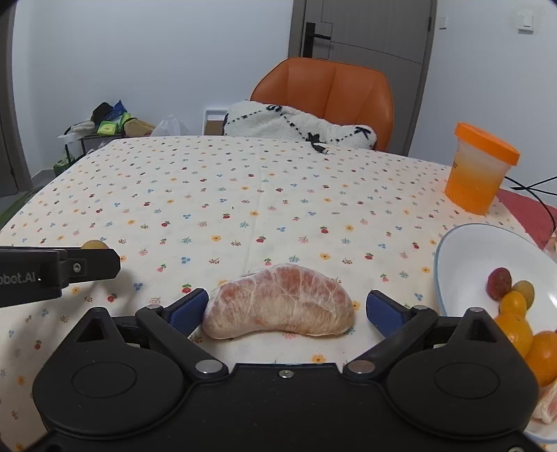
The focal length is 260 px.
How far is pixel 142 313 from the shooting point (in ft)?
0.259

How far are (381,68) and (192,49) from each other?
1135 mm

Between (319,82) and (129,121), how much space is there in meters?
1.214

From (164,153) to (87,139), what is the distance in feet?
5.535

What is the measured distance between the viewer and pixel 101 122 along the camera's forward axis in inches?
49.86

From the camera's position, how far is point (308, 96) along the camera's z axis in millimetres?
771

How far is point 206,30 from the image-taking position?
3.739 feet

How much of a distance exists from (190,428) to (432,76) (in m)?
1.750

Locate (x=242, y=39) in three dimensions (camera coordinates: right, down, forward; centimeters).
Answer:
(-25.2, -110.1, 119.3)

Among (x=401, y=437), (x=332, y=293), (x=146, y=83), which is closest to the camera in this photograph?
(x=401, y=437)

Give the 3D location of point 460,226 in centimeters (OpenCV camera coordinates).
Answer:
(14.2, -0.3, 17.9)

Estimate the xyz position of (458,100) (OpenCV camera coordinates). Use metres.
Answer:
(0.864, -0.651, 0.976)

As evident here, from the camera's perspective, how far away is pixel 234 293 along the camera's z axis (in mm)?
140

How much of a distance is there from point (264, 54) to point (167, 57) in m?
0.610

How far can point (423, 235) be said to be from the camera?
0.231 m

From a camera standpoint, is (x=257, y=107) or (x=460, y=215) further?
(x=257, y=107)

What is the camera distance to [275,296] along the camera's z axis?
141mm

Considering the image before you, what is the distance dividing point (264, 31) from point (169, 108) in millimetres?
767

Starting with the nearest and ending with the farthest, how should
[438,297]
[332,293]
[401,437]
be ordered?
1. [401,437]
2. [438,297]
3. [332,293]

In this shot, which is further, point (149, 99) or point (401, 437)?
point (149, 99)

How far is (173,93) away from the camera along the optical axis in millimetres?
1371

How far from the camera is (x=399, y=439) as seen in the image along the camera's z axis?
3.3cm
